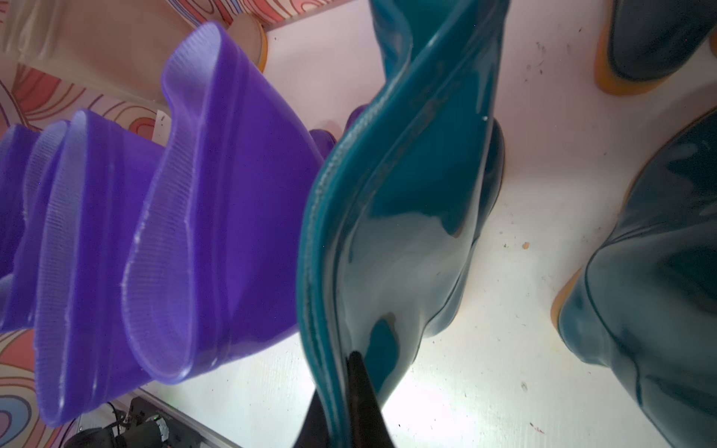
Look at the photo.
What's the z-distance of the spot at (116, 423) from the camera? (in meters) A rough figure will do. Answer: It's 0.48 meters away.
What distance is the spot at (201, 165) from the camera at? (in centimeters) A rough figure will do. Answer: The depth is 11 centimeters.
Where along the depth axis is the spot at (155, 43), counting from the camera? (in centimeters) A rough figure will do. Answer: Looks like 35 centimeters.
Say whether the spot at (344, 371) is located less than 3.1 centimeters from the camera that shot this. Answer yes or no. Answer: no
